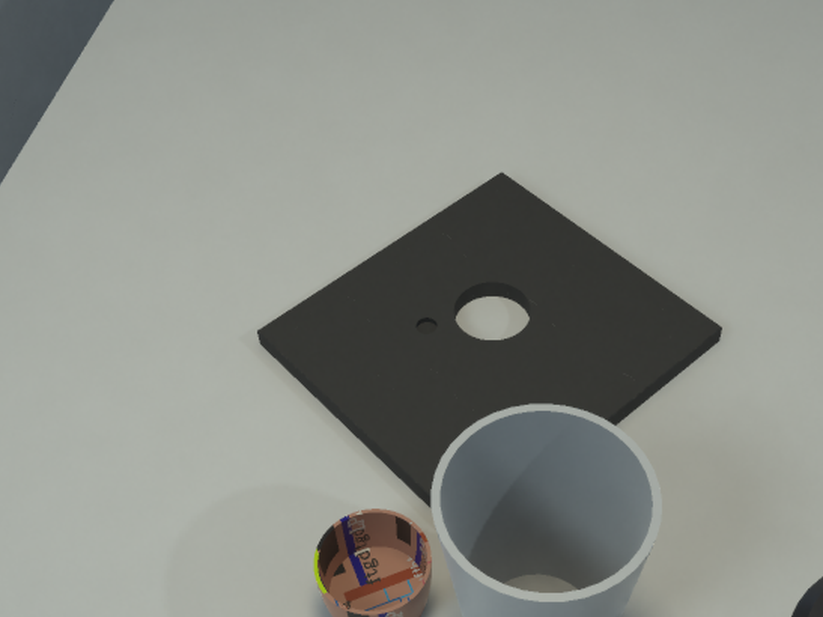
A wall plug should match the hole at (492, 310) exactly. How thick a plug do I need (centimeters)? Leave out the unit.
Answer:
3.6
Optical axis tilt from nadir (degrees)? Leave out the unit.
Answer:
41
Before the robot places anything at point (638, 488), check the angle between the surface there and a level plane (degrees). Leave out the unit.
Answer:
83
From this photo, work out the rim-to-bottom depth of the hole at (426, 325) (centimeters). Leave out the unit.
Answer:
0.3
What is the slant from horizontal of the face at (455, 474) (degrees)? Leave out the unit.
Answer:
83
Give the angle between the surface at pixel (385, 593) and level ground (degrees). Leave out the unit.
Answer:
0
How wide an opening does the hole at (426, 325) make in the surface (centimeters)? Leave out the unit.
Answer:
1.0
